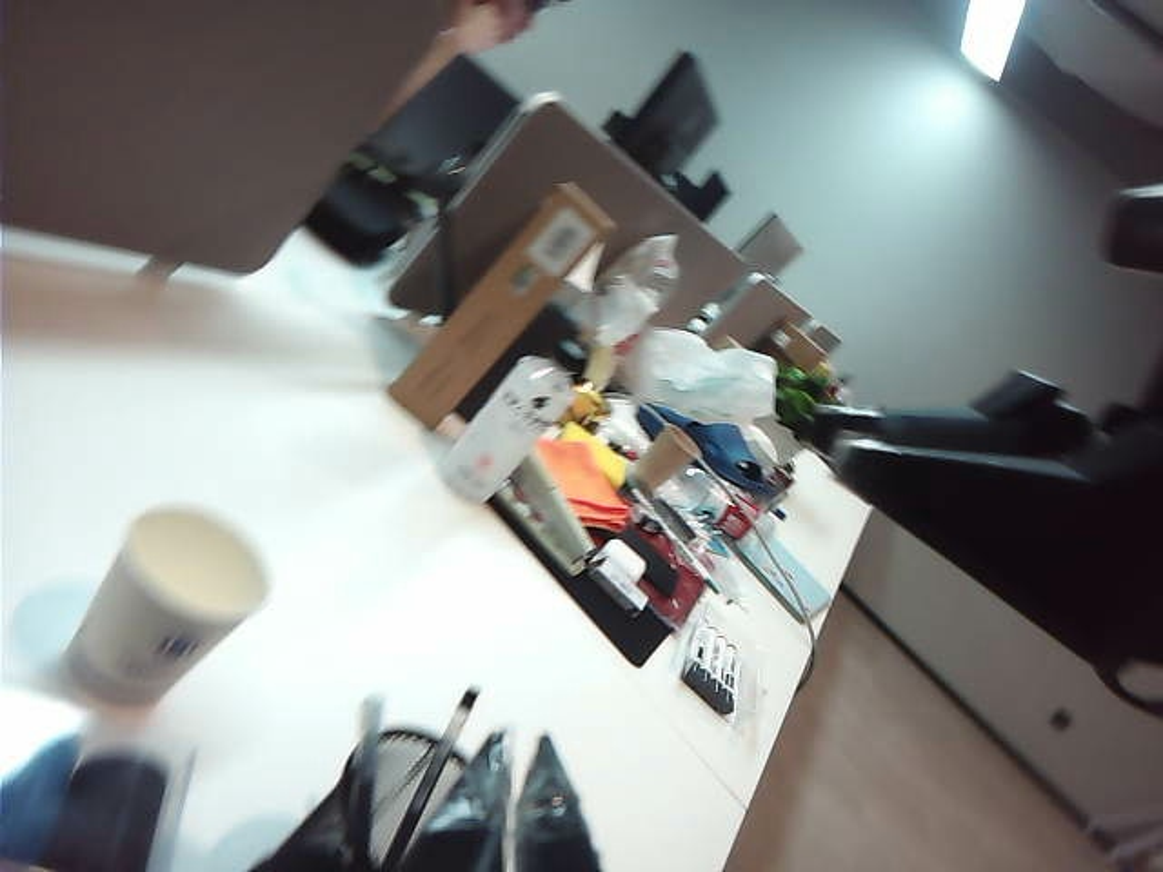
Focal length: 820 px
the paper cup at (x=184, y=582) depth estimate ... 0.40 m
breadth of the paper cup at (x=184, y=582) ... 0.06 m
